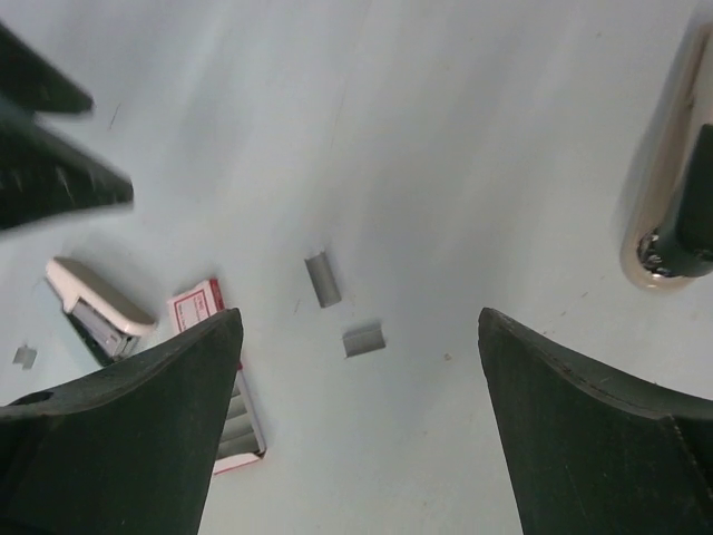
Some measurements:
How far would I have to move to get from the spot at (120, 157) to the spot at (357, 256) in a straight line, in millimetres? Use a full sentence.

The real-world distance between the spot at (120, 157) and the spot at (357, 256) is approximately 230mm.

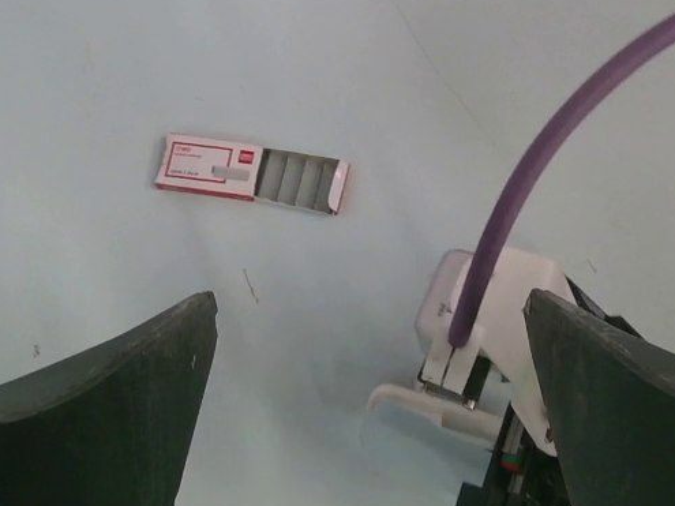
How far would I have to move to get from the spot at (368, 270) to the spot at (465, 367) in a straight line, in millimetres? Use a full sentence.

The real-world distance between the spot at (368, 270) and the spot at (465, 367) is approximately 182mm.

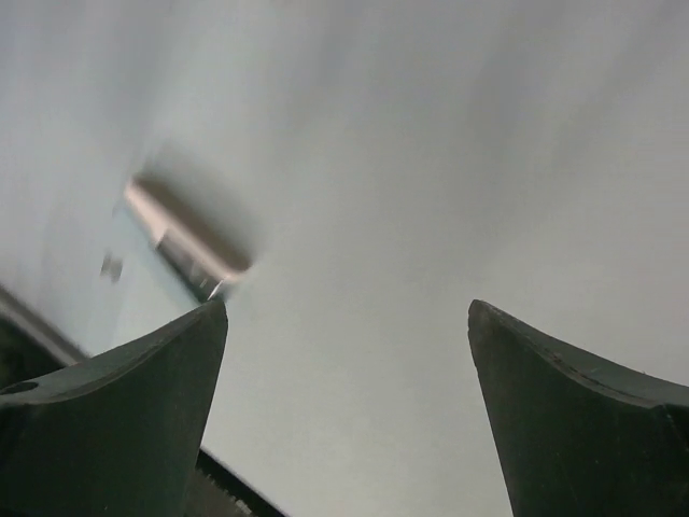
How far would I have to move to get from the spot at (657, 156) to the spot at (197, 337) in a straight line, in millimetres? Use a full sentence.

The real-world distance between the spot at (657, 156) and the spot at (197, 337) is approximately 226mm.

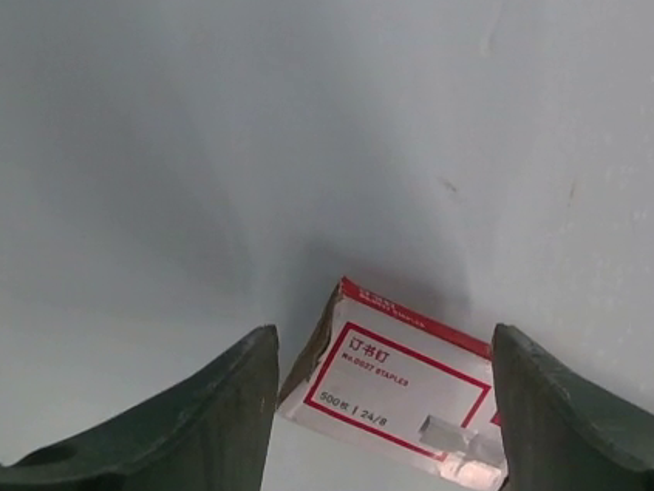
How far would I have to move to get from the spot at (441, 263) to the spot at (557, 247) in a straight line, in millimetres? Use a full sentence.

The real-world distance between the spot at (441, 263) and the spot at (557, 247) is approximately 30mm.

